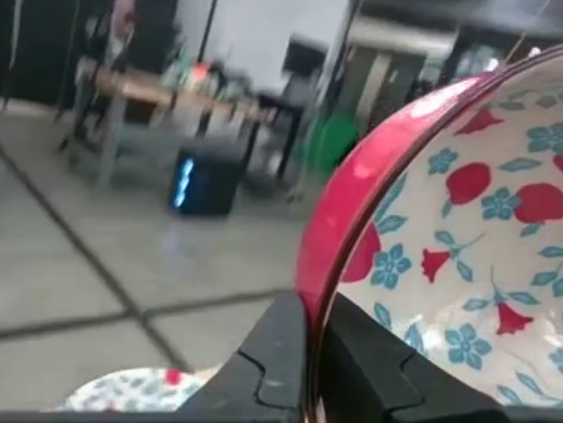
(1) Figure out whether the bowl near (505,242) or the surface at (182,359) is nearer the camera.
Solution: bowl near (505,242)
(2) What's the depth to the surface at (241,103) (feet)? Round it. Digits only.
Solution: 13
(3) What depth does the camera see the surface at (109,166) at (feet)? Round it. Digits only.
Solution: 11
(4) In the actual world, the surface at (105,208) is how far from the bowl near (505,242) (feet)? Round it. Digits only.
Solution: 11
